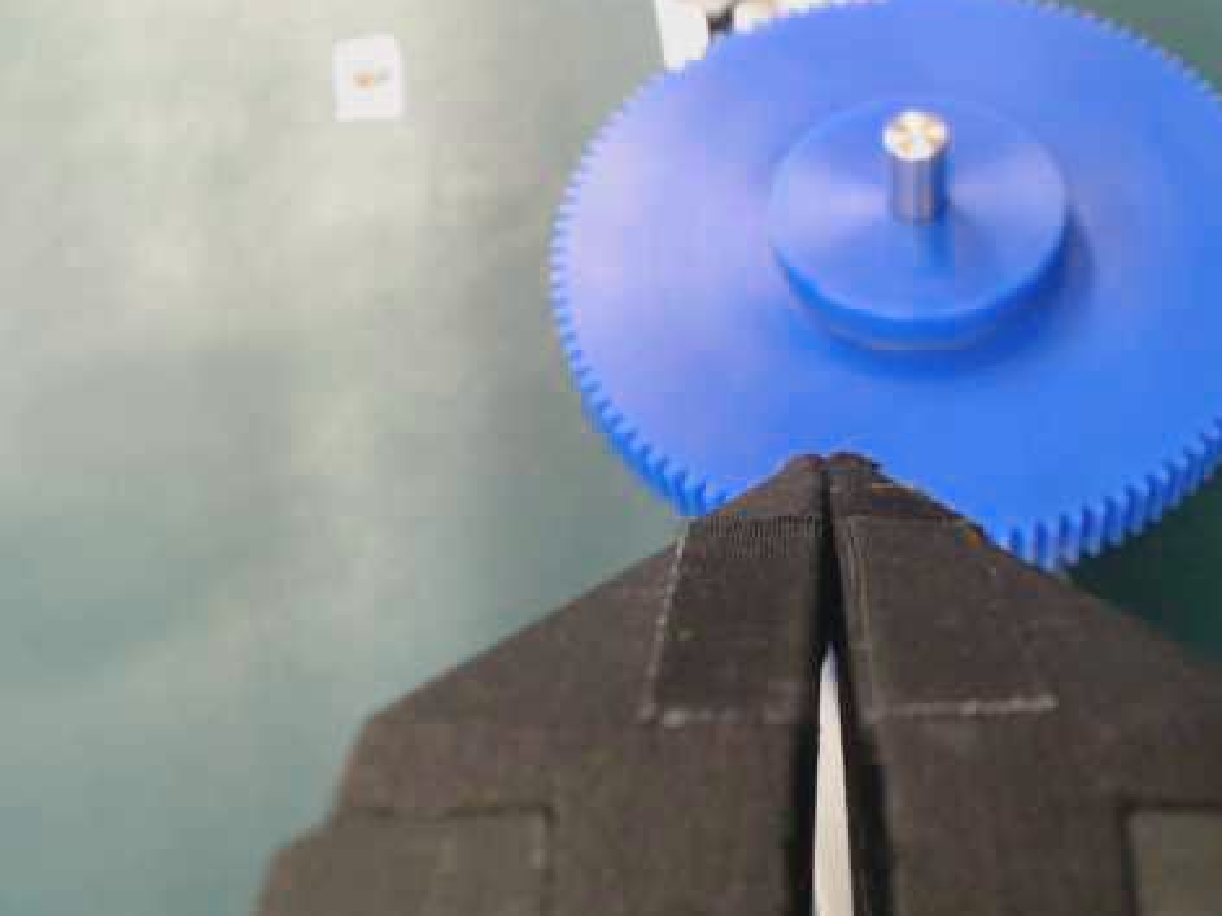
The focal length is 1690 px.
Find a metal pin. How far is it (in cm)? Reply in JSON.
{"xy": [914, 164], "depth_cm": 30.0}
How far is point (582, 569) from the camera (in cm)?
35.2
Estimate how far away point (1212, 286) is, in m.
0.314
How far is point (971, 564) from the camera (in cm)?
11.9
